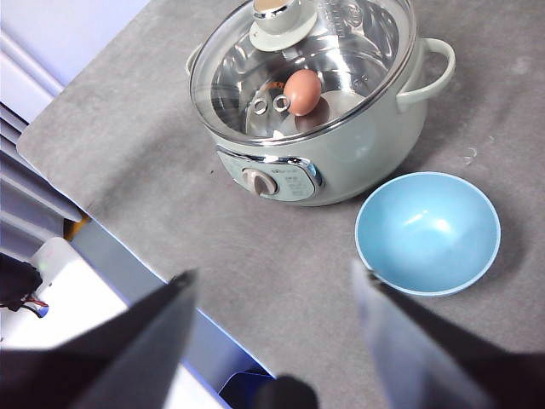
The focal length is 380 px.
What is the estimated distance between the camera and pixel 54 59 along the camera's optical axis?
4.299 ft

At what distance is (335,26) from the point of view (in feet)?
1.468

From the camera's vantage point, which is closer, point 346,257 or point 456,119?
point 346,257

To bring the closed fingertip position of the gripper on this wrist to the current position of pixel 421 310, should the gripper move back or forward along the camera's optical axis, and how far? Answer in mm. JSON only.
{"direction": "back", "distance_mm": 32}

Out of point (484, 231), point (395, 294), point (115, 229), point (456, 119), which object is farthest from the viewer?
point (115, 229)

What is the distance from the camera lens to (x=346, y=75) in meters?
0.480

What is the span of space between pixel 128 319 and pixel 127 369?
0.52 inches

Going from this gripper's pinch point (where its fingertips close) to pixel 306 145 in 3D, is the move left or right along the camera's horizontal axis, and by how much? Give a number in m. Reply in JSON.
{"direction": "right", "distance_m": 0.025}

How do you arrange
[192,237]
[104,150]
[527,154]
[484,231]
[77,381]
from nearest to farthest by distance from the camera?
[77,381] → [484,231] → [527,154] → [192,237] → [104,150]

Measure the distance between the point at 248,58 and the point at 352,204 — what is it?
21.1cm

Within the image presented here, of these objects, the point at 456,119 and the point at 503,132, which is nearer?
the point at 503,132

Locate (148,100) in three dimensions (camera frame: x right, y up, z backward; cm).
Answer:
(-23.0, 18.0, -67.7)

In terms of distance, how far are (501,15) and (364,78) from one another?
20.8 cm

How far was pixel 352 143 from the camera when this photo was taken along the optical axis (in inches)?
13.67

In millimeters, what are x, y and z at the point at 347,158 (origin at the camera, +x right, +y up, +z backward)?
(63, 42, -358)

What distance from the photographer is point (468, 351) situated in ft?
0.266

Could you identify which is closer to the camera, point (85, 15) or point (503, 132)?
point (503, 132)

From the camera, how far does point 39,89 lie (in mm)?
1319

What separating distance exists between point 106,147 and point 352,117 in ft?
1.574

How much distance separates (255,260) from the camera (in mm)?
449

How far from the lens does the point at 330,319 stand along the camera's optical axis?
386 millimetres

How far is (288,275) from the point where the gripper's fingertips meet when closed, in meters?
0.296

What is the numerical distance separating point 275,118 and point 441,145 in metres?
0.201

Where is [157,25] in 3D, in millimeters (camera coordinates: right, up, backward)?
(-251, 365, -794)

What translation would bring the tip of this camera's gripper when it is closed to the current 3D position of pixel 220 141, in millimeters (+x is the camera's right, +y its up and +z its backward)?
(-59, 88, -251)

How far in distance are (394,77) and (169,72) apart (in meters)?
0.488

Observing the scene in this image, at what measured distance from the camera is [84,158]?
658mm
